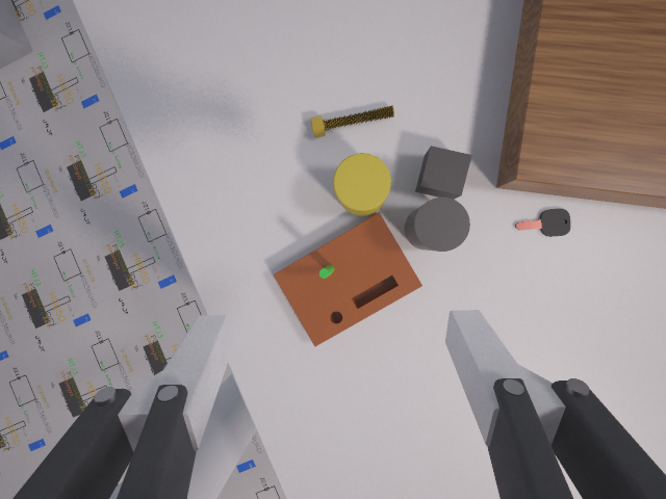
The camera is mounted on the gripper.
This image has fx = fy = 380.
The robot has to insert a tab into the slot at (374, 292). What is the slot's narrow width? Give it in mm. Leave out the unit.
10

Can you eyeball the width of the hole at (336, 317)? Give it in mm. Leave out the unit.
10

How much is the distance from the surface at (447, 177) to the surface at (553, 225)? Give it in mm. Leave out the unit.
99

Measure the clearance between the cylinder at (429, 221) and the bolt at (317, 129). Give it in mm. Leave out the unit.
76

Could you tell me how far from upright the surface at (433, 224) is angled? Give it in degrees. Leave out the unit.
90

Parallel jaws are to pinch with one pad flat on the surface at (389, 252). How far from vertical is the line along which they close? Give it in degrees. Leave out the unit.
0

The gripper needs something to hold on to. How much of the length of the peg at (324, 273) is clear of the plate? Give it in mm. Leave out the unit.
46

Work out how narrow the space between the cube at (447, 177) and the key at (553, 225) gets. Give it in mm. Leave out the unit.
54

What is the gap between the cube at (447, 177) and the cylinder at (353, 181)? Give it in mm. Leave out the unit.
24

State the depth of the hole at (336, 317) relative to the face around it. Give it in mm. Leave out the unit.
13

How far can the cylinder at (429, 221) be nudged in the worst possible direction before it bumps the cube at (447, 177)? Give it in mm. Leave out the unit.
9

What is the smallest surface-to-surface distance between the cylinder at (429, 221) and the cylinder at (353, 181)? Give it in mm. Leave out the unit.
23

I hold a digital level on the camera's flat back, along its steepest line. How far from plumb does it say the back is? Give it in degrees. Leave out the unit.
85

